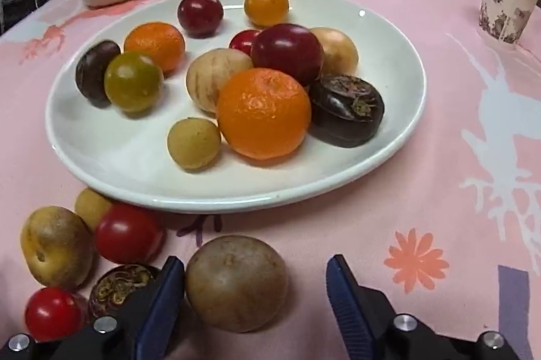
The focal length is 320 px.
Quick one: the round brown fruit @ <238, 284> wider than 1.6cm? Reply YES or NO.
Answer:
YES
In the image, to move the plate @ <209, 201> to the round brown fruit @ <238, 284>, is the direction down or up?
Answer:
down
